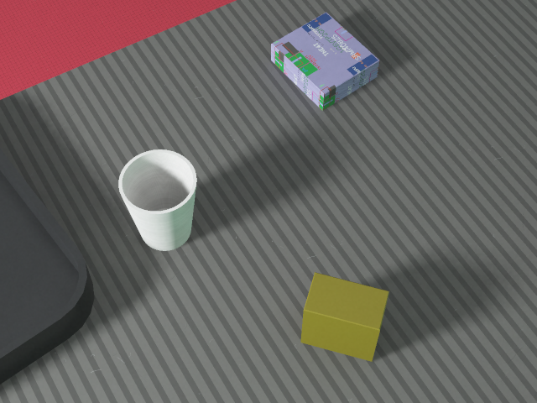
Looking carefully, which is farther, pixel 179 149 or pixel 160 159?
pixel 179 149

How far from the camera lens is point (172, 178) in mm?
834

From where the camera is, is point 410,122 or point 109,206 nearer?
point 109,206

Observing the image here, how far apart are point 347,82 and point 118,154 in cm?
24.7

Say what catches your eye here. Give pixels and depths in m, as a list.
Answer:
- box [343,316]: 0.739 m

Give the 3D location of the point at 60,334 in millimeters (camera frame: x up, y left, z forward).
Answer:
(-116, 181, 785)

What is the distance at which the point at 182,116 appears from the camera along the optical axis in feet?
3.068

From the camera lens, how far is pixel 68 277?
82.9 cm

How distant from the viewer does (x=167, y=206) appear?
86.7 cm

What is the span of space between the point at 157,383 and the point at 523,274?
35.1cm

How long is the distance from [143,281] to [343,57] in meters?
0.318

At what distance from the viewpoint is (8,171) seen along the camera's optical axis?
0.848 metres

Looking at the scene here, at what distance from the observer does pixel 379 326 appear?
0.735 meters

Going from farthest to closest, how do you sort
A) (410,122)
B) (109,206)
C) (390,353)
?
(410,122) > (109,206) > (390,353)

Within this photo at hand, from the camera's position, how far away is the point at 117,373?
30.80 inches

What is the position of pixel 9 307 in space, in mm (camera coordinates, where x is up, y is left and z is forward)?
(-96, 234, 812)

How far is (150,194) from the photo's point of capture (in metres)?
0.848

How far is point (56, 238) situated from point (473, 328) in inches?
15.28
